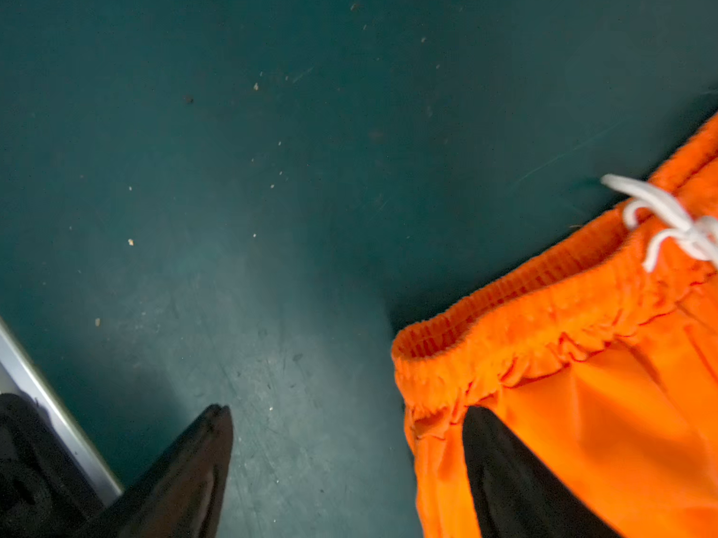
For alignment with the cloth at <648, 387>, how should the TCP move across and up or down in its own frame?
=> 6.2 in to the right, then 1.9 in down
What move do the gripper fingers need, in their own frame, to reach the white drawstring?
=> 7.6 in to the right, then 0.6 in up, then 3.8 in forward
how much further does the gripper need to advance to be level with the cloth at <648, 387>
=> 2.2 in
